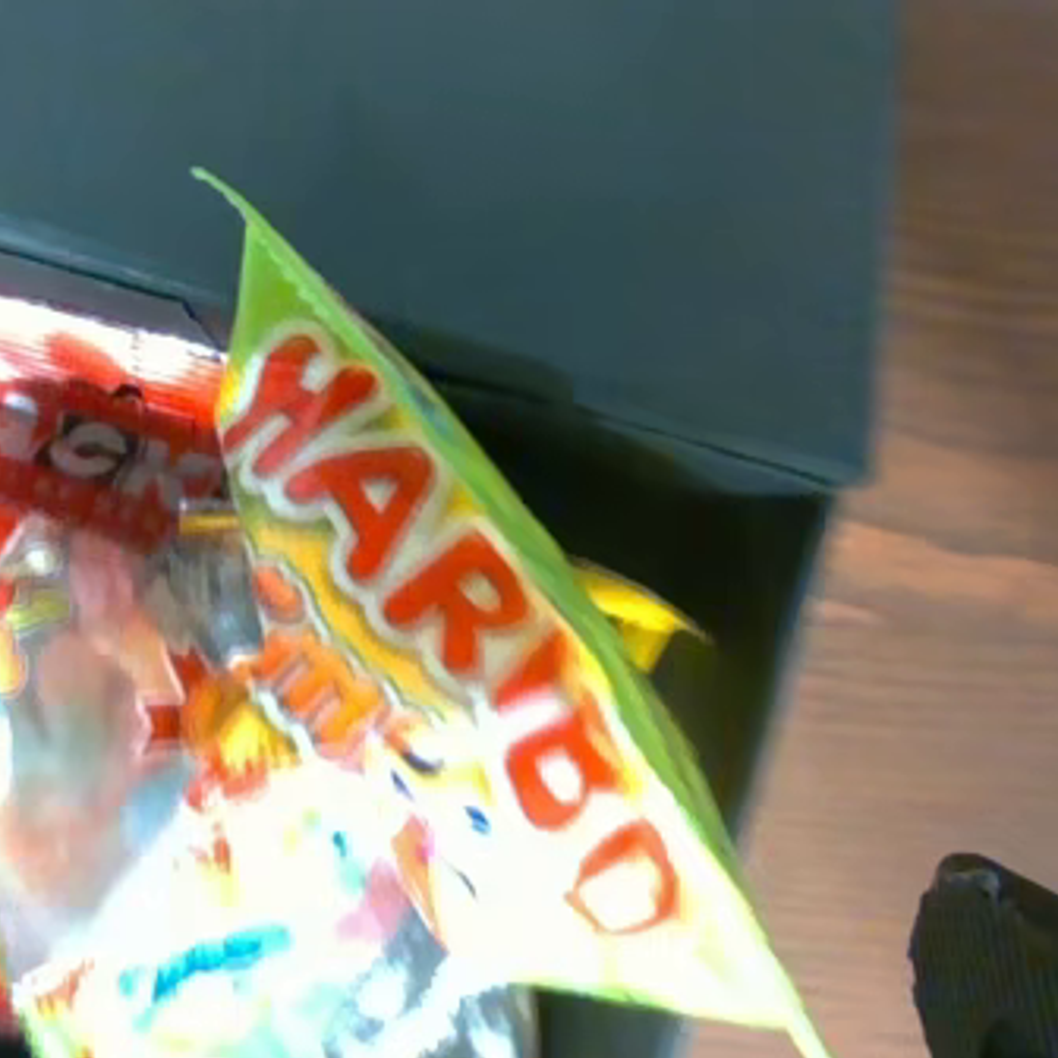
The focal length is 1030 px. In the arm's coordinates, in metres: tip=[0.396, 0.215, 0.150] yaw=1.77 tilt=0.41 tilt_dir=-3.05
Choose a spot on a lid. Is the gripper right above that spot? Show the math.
Lid: at (571, 177)
Going straight down, the gripper lands at: (386, 687)
Error right in the image ≈ 0.033 m
Error up in the image ≈ 0.101 m
Image right, in the arm's axes = (cos(yaw), sin(yaw)) = (cos(1.77), sin(1.77)) = (-0.198, 0.980)
Image up, in the arm's axes = (-sin(yaw), cos(yaw)) = (-0.980, -0.198)
Move = error right * image right + error up * image up = 0.033 * (-0.198, 0.980) + 0.101 * (-0.980, -0.198) = (-0.106, 0.012) m
New position = tip + move = (0.396, 0.215) + (-0.106, 0.012) = (0.290, 0.227) m
Distance to move = sqrt((-0.106)^2 + 0.012^2) = 0.107 m
Lined up (within 0.02 m)? 0.107 >= 0.02, so no
